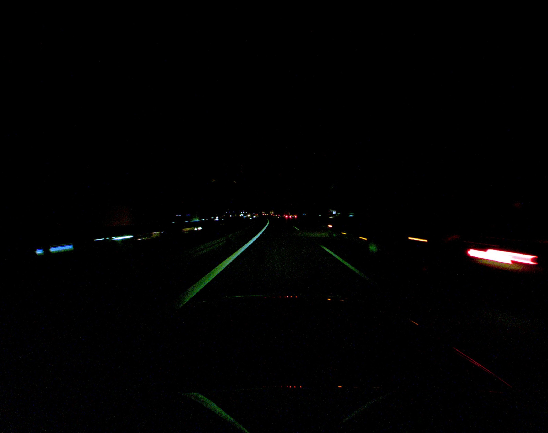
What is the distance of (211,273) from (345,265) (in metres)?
3.89

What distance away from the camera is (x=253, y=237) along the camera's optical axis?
1514 cm

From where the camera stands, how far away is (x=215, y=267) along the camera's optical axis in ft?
20.3

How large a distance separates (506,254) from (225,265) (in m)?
6.06

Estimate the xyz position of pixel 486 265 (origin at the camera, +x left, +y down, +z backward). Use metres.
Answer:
(-2.95, 0.69, -2.90)

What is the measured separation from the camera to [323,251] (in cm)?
862

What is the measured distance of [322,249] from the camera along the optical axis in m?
9.08

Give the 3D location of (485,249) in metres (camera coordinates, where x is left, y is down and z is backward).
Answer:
(-2.95, 0.48, -2.91)

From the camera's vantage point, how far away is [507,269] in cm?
292

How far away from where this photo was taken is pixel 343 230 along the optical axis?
364 inches

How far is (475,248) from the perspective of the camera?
9.96ft

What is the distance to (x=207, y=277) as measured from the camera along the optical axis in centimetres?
519

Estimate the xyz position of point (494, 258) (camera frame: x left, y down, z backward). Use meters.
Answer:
(-3.06, 0.61, -2.90)

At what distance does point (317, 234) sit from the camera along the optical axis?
16543 mm
